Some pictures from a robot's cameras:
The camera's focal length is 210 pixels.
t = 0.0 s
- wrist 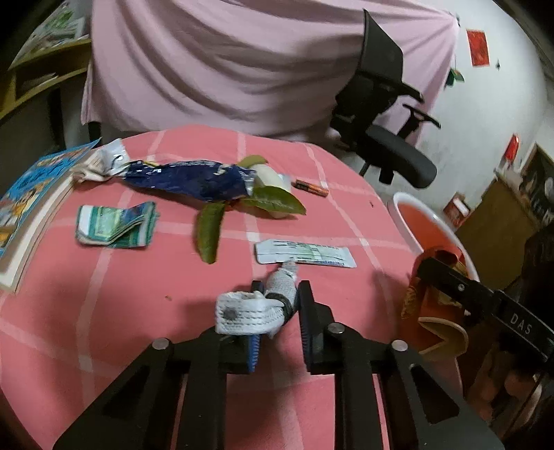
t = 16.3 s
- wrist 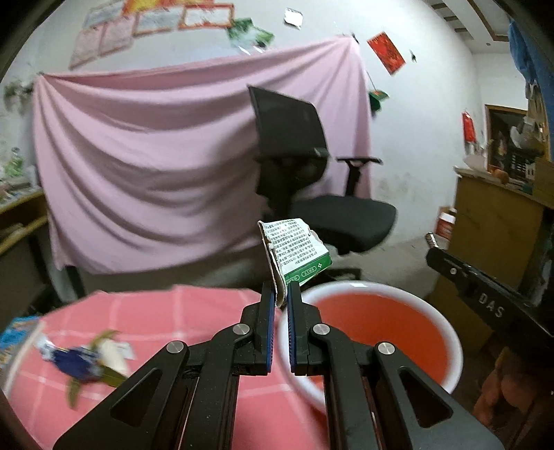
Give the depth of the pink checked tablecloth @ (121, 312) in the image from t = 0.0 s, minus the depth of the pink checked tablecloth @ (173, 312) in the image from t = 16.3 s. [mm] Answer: -161 mm
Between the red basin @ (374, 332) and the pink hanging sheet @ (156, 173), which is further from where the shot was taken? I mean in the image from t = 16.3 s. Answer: the pink hanging sheet
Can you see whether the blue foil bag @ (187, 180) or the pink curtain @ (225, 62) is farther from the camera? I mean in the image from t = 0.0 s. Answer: the pink curtain
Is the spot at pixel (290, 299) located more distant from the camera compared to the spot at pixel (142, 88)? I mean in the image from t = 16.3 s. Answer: no
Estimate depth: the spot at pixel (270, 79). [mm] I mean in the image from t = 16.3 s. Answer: 823 mm
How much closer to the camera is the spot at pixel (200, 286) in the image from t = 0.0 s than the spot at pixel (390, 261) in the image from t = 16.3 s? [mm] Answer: 1243 mm
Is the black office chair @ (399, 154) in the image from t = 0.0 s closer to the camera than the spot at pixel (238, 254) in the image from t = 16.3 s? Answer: yes
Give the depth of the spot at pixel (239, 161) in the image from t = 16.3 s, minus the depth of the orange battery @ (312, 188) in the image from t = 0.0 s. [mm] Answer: 657 mm
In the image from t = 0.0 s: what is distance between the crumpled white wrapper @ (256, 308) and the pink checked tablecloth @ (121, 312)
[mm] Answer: 85 mm
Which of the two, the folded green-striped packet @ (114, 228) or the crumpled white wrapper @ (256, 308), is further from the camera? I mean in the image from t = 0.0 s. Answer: the folded green-striped packet
